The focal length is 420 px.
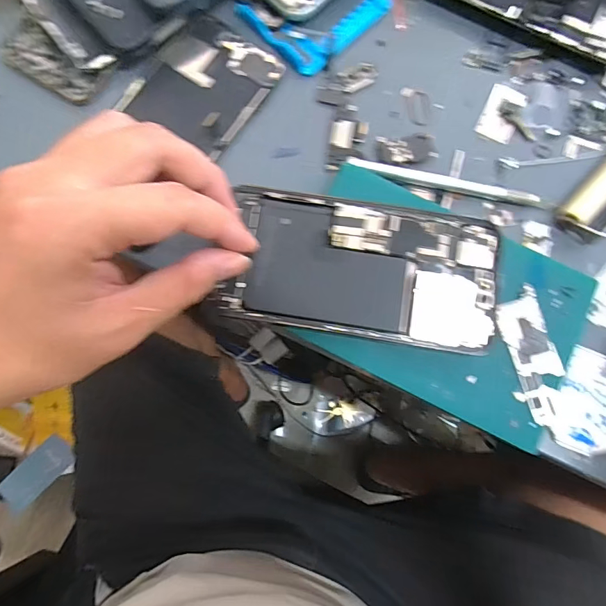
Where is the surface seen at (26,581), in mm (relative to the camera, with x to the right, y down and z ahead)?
(-324, 326, 487)

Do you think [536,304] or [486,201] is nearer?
[536,304]

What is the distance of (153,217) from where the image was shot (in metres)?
0.162

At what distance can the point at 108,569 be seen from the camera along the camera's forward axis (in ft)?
1.307

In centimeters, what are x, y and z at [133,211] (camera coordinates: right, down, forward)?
(-6.4, -3.5, 15.7)

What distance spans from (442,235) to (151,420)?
36.0cm

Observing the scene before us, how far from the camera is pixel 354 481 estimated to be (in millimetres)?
931

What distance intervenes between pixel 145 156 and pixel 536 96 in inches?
10.21

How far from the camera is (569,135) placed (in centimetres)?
27.4

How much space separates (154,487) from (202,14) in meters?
0.421

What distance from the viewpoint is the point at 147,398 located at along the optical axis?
0.449m

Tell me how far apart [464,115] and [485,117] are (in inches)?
0.56

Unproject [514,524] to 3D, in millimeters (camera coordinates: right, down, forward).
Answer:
(247, 258, 487)

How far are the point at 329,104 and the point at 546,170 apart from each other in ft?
0.483

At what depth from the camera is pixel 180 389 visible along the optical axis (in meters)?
0.462

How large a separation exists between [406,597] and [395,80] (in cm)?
49.2

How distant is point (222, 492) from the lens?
44.8 centimetres

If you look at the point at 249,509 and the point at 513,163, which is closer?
the point at 513,163

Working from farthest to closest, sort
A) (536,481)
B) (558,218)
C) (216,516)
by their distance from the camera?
(536,481) > (216,516) > (558,218)

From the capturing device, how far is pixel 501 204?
0.266m

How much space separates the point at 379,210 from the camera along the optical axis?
0.784 feet

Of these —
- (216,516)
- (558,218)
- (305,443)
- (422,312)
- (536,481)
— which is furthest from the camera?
(305,443)

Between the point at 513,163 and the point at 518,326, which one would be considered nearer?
the point at 518,326
